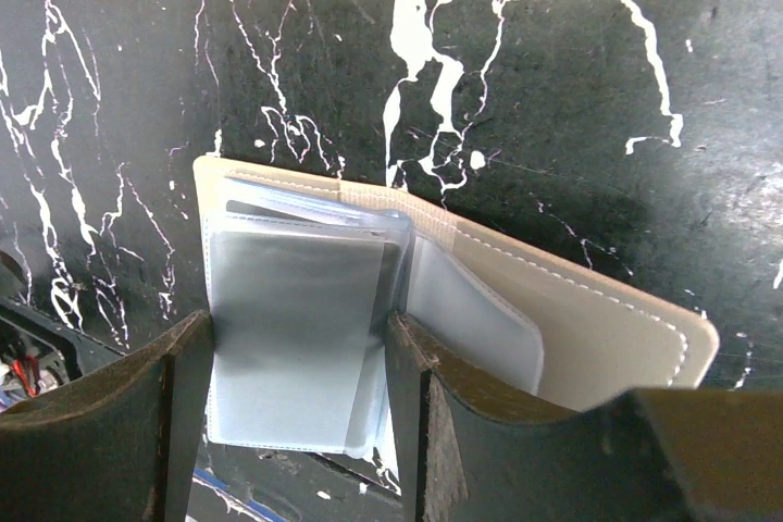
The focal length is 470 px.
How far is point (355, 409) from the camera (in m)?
0.162
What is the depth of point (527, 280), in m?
0.127
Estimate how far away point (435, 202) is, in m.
0.136
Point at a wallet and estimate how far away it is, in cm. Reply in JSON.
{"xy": [334, 252], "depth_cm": 13.4}
